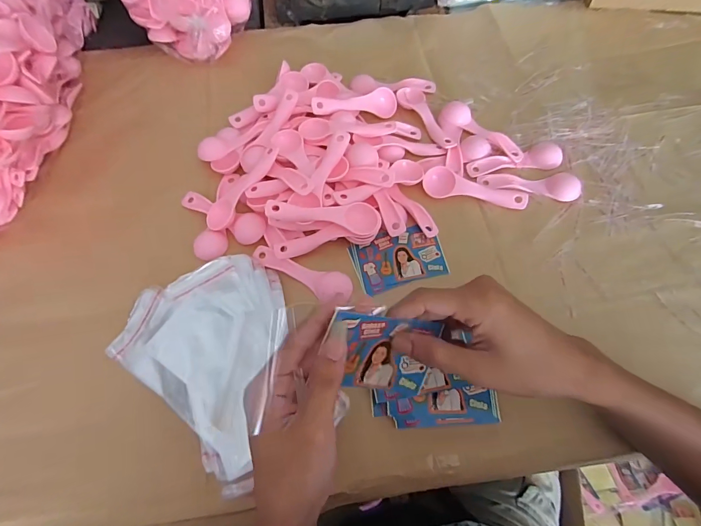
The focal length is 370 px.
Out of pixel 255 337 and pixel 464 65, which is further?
pixel 464 65

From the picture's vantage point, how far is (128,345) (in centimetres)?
35.7

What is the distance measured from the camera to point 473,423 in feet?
1.07

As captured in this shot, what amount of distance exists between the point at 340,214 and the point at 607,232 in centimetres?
28.5

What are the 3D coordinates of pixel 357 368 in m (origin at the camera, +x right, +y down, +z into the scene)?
(0.005, 0.075, 0.266)

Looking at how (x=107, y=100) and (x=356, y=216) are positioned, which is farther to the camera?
(x=107, y=100)

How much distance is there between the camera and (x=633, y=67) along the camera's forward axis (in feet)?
1.68

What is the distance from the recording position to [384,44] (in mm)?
545

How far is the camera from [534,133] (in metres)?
0.45

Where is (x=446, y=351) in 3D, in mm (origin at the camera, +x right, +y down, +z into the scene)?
(65, 60, 252)

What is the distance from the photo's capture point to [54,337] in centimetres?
43.4

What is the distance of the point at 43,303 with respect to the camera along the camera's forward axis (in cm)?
43.7

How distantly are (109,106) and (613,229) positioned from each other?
0.64m

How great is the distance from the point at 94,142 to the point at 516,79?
0.56 m

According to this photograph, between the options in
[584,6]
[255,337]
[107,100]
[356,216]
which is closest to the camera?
[255,337]

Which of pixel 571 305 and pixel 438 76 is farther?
pixel 438 76

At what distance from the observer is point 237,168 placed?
0.44m

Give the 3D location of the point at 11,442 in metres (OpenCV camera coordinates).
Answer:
(-0.340, 0.180, 0.375)

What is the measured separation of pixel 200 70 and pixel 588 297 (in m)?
0.57

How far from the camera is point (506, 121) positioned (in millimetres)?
463

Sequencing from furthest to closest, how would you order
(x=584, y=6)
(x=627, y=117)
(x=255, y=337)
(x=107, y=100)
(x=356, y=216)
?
(x=584, y=6)
(x=107, y=100)
(x=627, y=117)
(x=356, y=216)
(x=255, y=337)

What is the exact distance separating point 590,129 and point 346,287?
35.6cm

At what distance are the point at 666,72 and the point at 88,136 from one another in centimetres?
76.4
